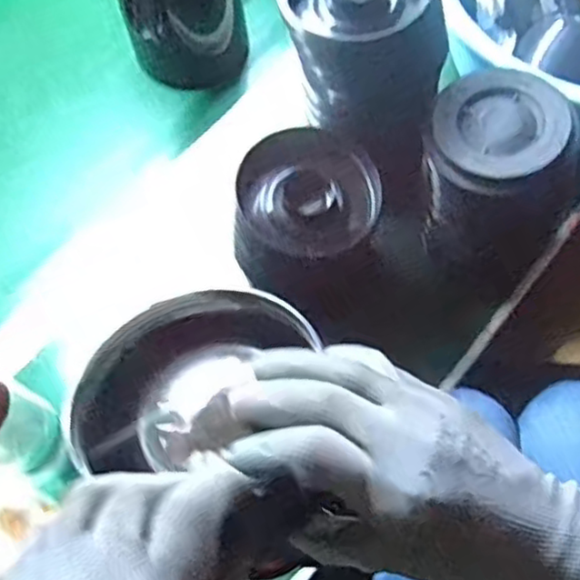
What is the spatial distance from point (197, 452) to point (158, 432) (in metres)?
0.026

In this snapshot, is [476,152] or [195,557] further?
[476,152]

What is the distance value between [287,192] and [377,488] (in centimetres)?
35.3

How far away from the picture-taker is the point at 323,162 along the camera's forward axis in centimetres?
59.4

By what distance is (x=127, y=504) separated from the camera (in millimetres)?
262

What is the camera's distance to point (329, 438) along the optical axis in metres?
0.286

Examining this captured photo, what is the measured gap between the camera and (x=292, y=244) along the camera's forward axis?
1.885ft

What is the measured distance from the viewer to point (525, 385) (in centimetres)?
80.5

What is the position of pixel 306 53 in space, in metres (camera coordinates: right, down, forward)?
(0.016, -0.191, 0.570)

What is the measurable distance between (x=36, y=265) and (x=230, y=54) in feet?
1.063

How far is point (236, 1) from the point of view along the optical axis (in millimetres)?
768

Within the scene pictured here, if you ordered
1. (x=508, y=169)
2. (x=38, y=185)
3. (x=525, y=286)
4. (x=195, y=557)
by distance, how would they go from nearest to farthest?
(x=195, y=557), (x=508, y=169), (x=525, y=286), (x=38, y=185)

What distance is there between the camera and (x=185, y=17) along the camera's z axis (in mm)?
748

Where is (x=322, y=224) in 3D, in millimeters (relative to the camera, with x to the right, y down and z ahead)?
(29, -55, 588)

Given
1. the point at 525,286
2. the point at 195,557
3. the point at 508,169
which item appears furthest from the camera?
the point at 525,286

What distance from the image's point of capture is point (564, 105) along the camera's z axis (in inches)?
21.62

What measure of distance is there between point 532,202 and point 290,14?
30.6 cm

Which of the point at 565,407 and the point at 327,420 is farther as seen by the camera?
the point at 565,407

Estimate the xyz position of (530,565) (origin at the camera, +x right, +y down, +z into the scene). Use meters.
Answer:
(0.105, 0.120, 0.283)

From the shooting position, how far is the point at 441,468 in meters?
0.279

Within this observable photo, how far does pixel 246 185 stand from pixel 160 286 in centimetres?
30.9

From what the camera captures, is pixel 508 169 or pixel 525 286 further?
pixel 525 286

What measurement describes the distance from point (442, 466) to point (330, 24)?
1.308 ft
